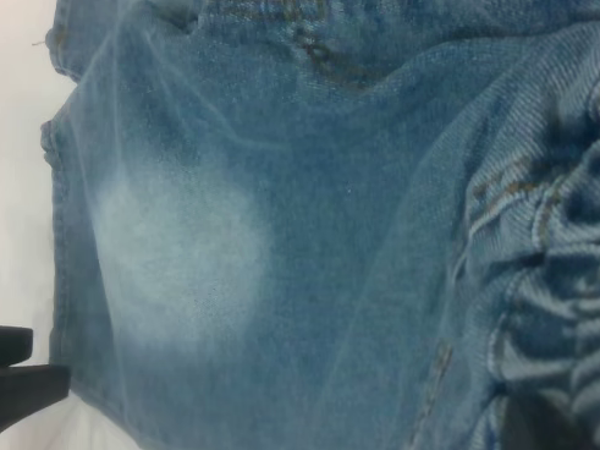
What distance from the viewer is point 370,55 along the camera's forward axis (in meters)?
0.249

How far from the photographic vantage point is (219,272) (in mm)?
336

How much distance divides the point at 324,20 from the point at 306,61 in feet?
0.053

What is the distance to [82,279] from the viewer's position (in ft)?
1.586

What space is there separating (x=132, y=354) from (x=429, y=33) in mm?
255

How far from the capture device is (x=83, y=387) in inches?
19.31

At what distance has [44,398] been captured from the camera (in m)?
0.473

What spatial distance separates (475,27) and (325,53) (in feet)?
0.191

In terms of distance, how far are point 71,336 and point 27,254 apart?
10.4 centimetres

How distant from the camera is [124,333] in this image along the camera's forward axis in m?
0.411

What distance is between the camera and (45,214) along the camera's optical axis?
1.779ft

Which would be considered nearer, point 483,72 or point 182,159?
point 483,72

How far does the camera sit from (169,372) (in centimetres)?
37.8

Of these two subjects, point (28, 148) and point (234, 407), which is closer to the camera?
point (234, 407)

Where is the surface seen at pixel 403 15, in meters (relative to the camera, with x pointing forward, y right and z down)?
(0.233, 0.032, -0.065)

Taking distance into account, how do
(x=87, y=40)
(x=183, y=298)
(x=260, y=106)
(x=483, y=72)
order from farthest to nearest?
(x=87, y=40)
(x=183, y=298)
(x=260, y=106)
(x=483, y=72)

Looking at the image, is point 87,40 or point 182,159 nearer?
point 182,159

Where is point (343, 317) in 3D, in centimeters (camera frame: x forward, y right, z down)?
(27.9, 1.7, 3.5)

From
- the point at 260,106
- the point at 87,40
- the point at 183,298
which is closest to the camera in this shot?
the point at 260,106

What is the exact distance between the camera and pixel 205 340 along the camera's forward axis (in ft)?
1.146

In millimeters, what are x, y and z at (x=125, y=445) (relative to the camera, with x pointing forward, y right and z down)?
(453, -107, 135)

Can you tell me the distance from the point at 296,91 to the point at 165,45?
0.281ft

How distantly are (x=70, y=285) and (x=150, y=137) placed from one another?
0.627ft
